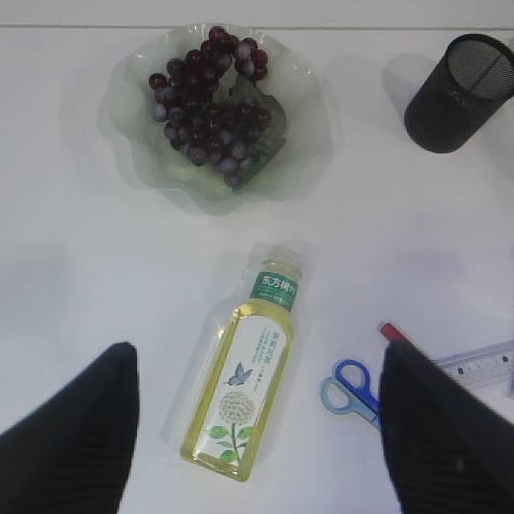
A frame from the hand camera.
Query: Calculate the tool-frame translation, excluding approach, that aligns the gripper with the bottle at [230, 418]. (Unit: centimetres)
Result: left by 2.1, then down by 21.2
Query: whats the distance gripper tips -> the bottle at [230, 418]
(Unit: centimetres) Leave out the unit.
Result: 32.2
